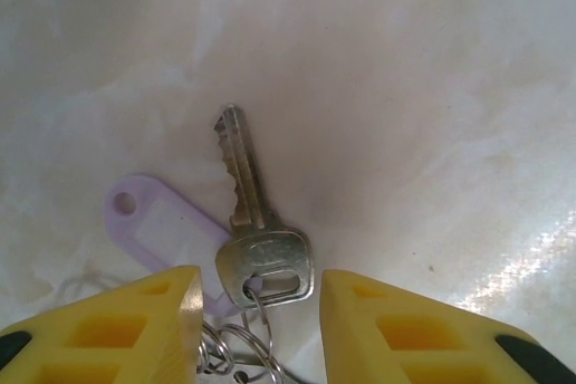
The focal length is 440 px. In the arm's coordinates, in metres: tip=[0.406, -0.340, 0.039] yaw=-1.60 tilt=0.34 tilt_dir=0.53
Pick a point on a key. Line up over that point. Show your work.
Key: pixel (249, 192)
Spot straight below the gripper: (276, 248)
Offset right in the image ~ -0.006 m
Offset up in the image ~ 0.015 m
Image right, in the arm's axes = (cos(yaw), sin(yaw)) = (cos(-1.60), sin(-1.60)) = (-0.029, -1.000)
Image up, in the arm's axes = (-sin(yaw), cos(yaw)) = (1.000, -0.029)
Move = offset right * image right + offset up * image up = -0.006 * (-0.029, -1.000) + 0.015 * (1.000, -0.029) = (0.015, 0.006) m
Target = tip + move = (0.406, -0.340) + (0.015, 0.006) = (0.421, -0.334) m
Distance to move = sqrt(0.015**2 + 0.006**2) = 0.016 m
Already lined up (within 0.02 m)? 0.016 < 0.02, so yes
